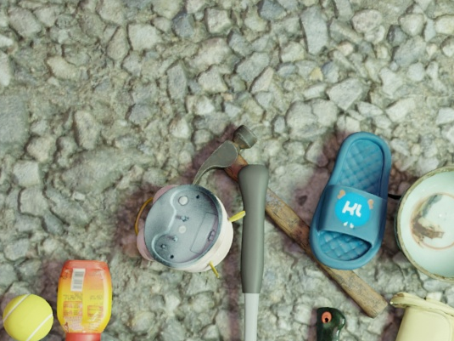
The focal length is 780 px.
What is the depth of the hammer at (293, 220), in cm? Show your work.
Edge pixels: (226, 141), (387, 306)
Physical size across the line of sight ≈ 33.0 cm
Apparent size = √((387 − 226)² + (306 − 141)²) = 231 px
Depth = focal length × physical size / apparent size = 780 × 33.0 / 231 = 111.4 cm
